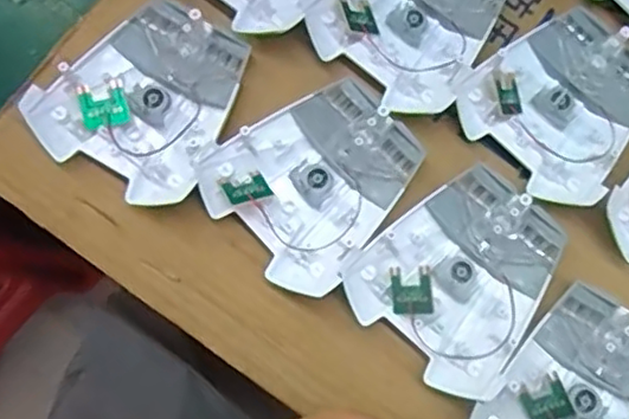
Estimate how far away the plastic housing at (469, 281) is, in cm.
36.5
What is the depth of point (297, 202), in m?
0.363
